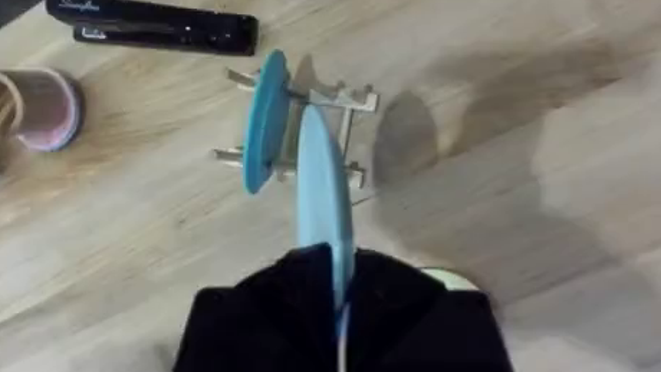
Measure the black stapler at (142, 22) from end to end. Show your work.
Physical size ~ 18.1 cm
Edges: (48, 12), (256, 36)
Apparent size = sqrt((256 - 48)**2 + (36 - 12)**2) = 209 px
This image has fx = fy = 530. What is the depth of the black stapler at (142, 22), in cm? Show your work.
Depth = focal length * physical size / apparent size = 530 * 18.1 / 209 = 45.9 cm
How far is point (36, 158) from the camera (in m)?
0.540
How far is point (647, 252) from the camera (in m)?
0.424
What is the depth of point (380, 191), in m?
0.466
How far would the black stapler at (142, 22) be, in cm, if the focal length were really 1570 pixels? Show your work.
Depth = focal length * physical size / apparent size = 1570 * 18.1 / 209 = 136.0 cm
